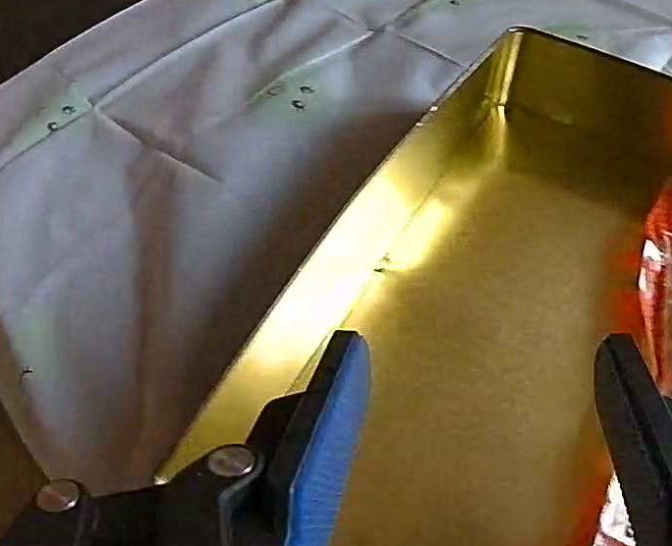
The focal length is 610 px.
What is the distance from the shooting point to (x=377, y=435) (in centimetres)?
20.5

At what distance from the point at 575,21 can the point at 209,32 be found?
0.249m

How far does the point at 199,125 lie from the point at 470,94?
0.138m

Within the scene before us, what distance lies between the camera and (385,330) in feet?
0.757

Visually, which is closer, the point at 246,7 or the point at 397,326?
the point at 397,326

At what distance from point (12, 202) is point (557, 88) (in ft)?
0.939

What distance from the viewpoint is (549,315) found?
231 mm

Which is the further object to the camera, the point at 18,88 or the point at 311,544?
the point at 18,88

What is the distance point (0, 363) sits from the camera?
227 mm

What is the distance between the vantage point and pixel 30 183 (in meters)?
0.280

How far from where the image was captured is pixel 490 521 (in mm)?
184

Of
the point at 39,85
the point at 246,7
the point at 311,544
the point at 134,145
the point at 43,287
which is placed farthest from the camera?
the point at 246,7

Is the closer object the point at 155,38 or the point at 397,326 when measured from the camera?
the point at 397,326

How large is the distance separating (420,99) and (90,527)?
0.917ft

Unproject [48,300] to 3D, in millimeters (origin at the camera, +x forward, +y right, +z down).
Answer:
(240, -125, 15)

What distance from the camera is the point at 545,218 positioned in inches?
10.33

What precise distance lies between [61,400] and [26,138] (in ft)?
0.518

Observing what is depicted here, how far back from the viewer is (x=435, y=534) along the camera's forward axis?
0.600 feet

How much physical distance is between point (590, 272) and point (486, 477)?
0.104 metres

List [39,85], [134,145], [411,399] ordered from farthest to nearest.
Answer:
[39,85]
[134,145]
[411,399]

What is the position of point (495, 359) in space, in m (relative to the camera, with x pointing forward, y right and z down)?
(0.221, 0.059, 0.034)

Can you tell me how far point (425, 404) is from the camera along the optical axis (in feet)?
0.693

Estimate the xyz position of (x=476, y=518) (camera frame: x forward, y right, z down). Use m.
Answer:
(0.185, 0.042, 0.083)
